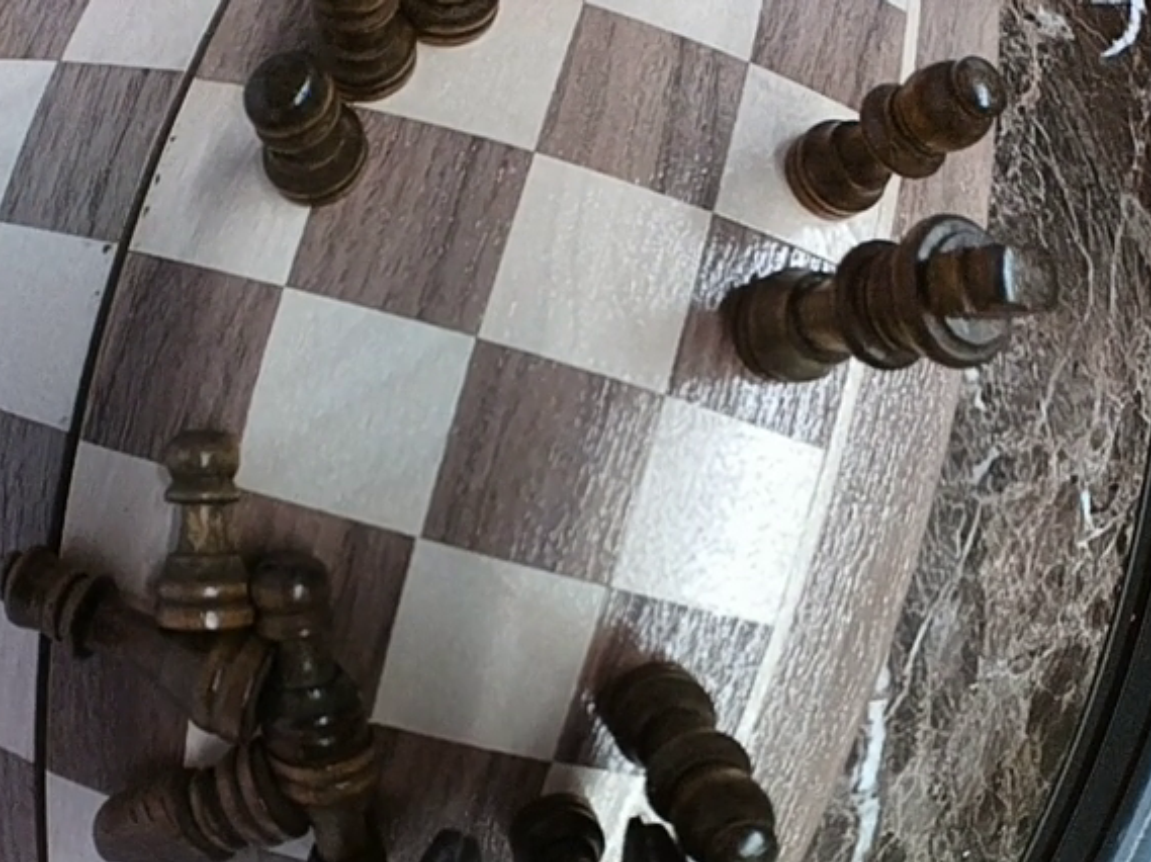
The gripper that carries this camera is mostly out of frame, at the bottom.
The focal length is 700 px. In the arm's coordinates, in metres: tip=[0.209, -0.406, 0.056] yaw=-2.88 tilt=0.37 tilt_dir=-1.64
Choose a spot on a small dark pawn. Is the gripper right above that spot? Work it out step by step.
Small dark pawn: at (656, 709)
Where the gripper would land: (553, 856)
Offset right in the image ≈ 0.016 m
Offset up in the image ≈ 0.021 m
Image right, in the arm's axes = (cos(yaw), sin(yaw)) = (cos(-2.88), sin(-2.88)) = (-0.966, -0.259)
Image up, in the arm's axes = (-sin(yaw), cos(yaw)) = (0.259, -0.966)
Move = offset right · image right + offset up · image up = 0.016 · (-0.966, -0.259) + 0.021 · (0.259, -0.966) = (-0.010, -0.024) m
Target = tip + move = (0.209, -0.406) + (-0.010, -0.024) = (0.199, -0.430) m
Length of the move = √((-0.010)² + (-0.024)²) = 0.026 m
Lined up (within 0.02 m)? 0.026 ≥ 0.02, so no
